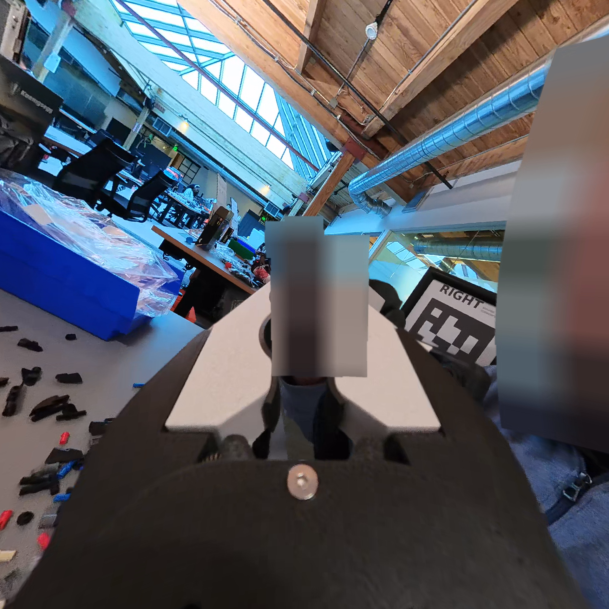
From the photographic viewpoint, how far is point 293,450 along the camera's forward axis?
414 millimetres

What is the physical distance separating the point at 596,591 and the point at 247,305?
0.337 metres

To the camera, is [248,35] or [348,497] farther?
[248,35]

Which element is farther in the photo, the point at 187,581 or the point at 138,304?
the point at 138,304

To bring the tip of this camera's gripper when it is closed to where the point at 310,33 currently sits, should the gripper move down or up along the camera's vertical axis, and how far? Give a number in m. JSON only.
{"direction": "up", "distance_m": 3.041}

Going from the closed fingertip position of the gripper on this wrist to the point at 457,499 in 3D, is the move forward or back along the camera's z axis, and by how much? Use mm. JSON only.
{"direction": "back", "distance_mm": 105}

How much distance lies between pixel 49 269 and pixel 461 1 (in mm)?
3324

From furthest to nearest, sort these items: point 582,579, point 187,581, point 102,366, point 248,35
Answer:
point 248,35
point 102,366
point 582,579
point 187,581

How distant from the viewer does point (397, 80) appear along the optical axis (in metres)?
3.016

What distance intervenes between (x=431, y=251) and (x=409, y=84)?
2073 mm

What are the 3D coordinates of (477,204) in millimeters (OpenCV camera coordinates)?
(1872, -1081, 2769)

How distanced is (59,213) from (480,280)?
4586mm

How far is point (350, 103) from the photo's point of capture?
3.734 m

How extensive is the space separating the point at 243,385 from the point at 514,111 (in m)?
2.423

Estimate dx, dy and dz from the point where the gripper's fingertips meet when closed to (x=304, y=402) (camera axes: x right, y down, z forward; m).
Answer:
(0.000, 0.135, 0.159)

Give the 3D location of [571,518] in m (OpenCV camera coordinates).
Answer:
(0.244, 0.196, 0.234)

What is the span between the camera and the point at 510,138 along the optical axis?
2.730m

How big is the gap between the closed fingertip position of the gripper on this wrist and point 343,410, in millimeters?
94

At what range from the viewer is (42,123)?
0.447 metres

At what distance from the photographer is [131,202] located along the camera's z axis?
8.905ft

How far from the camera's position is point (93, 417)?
0.272 metres

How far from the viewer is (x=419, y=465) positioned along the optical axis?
0.055 meters

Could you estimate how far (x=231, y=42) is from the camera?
11.107 feet

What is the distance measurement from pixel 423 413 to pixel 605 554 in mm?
305

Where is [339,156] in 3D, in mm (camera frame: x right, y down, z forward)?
(621, -2620, 4523)

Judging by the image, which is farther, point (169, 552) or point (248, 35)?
point (248, 35)

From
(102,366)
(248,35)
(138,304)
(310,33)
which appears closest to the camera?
(102,366)
